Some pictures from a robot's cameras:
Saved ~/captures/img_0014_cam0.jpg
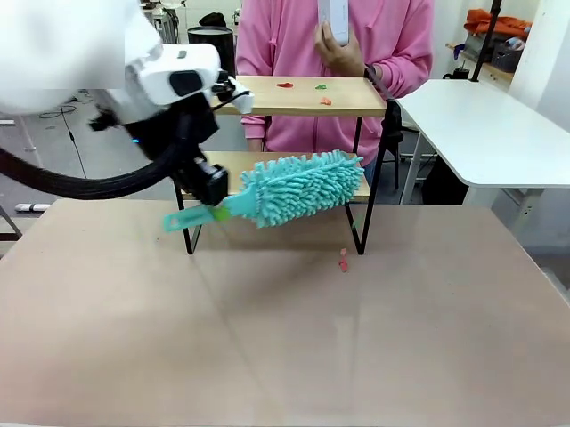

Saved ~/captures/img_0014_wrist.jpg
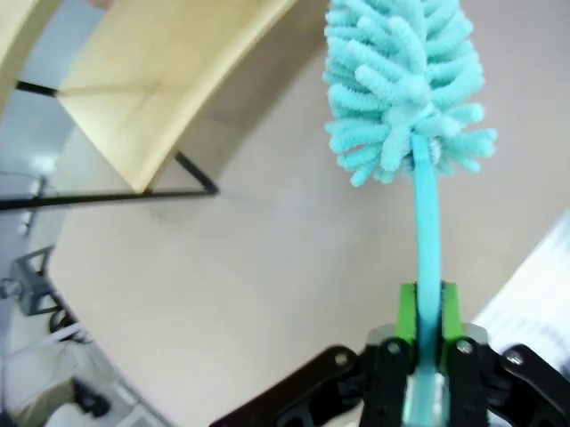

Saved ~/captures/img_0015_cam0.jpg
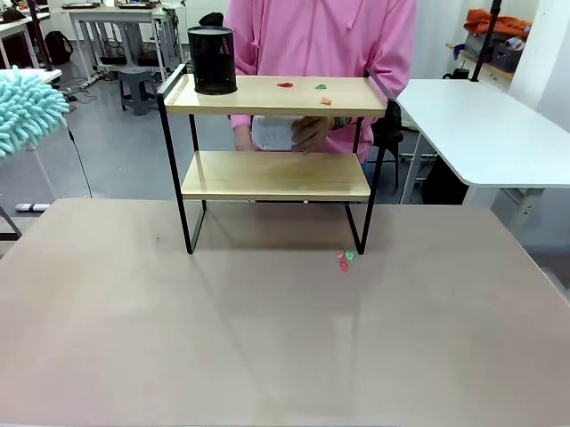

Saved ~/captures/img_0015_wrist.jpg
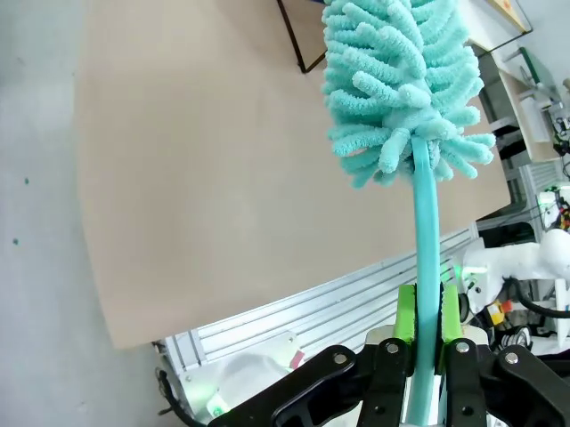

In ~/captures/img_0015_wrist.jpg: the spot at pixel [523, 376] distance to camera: 0.07 metres
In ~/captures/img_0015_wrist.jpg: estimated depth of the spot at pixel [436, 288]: 0.12 metres
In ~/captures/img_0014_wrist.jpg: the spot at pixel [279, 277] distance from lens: 0.39 metres
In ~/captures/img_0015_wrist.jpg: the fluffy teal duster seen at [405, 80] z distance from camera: 0.13 metres
